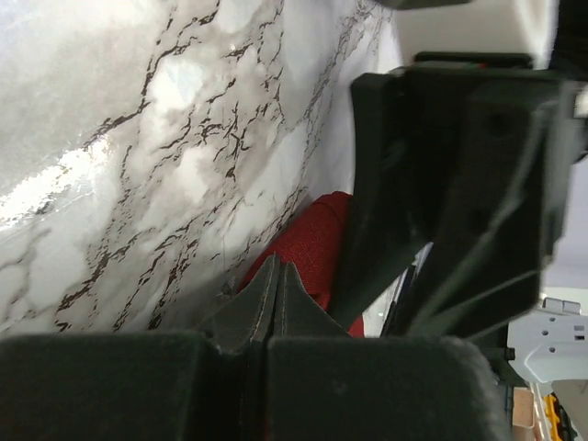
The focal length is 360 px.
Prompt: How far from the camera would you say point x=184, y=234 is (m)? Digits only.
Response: 0.110

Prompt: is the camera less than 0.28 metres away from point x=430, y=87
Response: Yes.

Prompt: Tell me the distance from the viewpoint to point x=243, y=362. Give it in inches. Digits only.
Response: 2.0

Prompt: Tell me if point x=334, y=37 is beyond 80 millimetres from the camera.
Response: Yes.

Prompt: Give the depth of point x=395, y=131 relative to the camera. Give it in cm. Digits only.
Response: 15.4

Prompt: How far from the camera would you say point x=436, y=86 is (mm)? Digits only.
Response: 139

